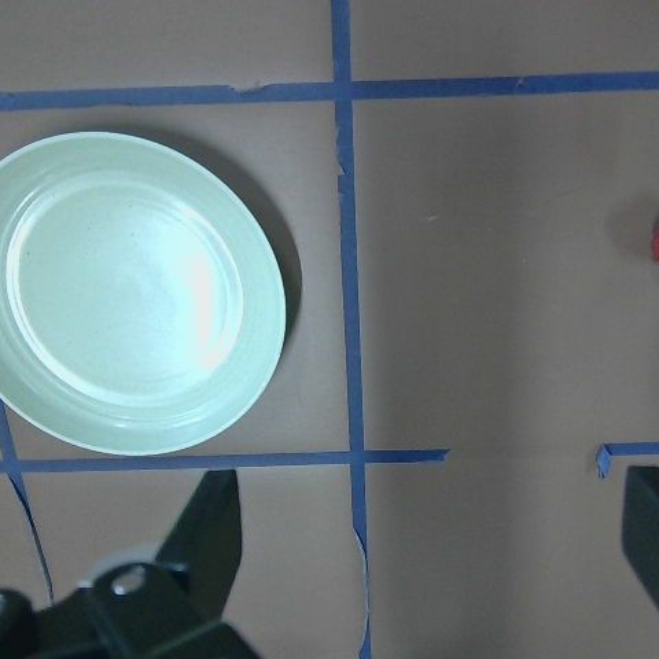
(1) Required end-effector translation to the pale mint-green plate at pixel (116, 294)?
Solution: left 18.2 centimeters; up 1.0 centimeters; forward 23.9 centimeters
